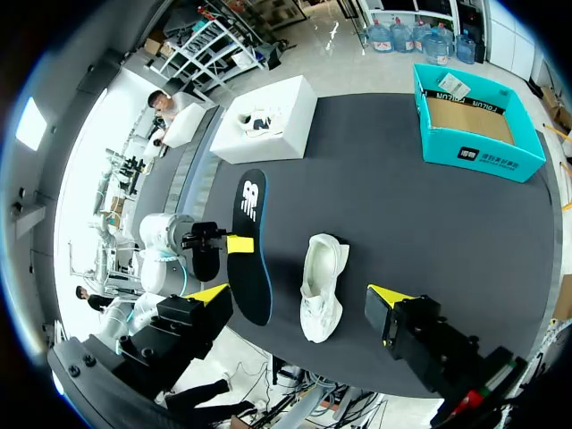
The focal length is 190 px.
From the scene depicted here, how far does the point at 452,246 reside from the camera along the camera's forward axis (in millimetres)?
357

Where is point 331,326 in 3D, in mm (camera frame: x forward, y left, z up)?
(419, -80, -272)

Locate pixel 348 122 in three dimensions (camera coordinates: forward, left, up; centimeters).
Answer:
(57.3, -16.8, 33.6)

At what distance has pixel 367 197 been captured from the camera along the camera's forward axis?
494 millimetres

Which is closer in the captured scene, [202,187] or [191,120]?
[202,187]

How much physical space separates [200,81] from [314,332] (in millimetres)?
5393

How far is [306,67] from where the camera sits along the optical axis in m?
1.994

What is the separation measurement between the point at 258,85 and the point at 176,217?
297.3 centimetres

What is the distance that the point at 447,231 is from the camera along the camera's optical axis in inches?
14.62

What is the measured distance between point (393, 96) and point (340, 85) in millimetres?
1539

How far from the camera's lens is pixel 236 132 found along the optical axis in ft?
2.470

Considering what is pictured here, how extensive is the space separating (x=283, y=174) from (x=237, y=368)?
1945 mm

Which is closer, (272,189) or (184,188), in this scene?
(272,189)

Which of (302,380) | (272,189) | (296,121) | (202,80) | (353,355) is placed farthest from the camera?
(202,80)

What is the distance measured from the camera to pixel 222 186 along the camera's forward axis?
2.630ft

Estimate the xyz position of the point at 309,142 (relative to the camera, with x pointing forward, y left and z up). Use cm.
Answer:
(62.6, -3.6, 27.5)

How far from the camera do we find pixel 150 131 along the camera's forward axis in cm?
268.7

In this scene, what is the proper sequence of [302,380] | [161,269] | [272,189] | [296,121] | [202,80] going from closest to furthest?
1. [161,269]
2. [296,121]
3. [272,189]
4. [302,380]
5. [202,80]

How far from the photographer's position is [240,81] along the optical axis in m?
2.708

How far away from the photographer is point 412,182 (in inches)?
17.38

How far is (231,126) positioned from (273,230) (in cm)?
51.0

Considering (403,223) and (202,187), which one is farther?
(202,187)

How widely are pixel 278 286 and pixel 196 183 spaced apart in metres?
0.760
